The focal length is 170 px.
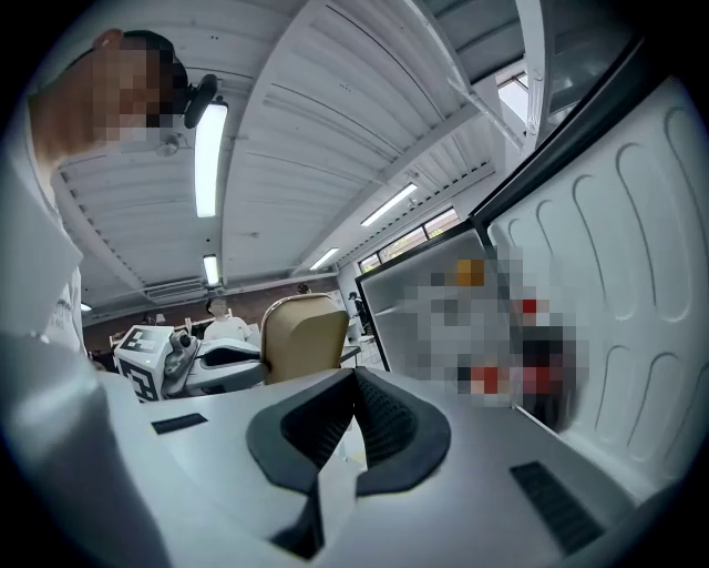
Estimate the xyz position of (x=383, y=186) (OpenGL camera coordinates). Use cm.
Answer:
(43.3, 147.2, -234.2)

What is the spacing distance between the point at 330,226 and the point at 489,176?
3458 mm

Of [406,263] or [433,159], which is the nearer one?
[406,263]

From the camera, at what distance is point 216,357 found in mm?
178

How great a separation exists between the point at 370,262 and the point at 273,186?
3213 millimetres

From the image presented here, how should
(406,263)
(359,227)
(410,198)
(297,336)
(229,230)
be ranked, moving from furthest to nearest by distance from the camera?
1. (359,227)
2. (410,198)
3. (229,230)
4. (406,263)
5. (297,336)

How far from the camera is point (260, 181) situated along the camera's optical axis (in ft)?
5.562

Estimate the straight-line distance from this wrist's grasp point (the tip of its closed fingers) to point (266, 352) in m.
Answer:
0.125

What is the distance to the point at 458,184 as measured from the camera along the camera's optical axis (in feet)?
9.728

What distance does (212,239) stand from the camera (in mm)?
2178

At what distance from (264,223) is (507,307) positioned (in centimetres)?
305.4

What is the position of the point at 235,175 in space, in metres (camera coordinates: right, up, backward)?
(-1.164, 1.038, -1.250)

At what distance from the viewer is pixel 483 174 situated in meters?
2.567

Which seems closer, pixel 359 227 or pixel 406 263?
pixel 406 263

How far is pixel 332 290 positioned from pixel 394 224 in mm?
2587

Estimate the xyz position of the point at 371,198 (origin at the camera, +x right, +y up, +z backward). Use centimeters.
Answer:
(26.2, 138.5, -254.9)

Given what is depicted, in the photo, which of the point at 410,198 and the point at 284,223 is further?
the point at 410,198

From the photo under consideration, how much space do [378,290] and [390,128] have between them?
2094 mm

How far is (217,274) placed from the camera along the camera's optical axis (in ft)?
8.524

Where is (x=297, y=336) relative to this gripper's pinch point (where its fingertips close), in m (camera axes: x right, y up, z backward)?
(-0.054, -0.004, -0.060)

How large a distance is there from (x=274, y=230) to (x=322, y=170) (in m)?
1.460

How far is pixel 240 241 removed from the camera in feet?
8.622

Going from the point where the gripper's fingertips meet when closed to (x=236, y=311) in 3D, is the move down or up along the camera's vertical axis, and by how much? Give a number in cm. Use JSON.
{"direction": "down", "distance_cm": 66.7}

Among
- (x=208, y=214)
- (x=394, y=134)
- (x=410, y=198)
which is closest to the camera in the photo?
(x=208, y=214)

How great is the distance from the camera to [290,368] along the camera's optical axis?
0.558 ft

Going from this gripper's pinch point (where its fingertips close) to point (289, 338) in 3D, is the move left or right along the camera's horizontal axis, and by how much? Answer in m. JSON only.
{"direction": "left", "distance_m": 0.061}

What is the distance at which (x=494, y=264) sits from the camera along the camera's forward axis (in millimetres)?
244
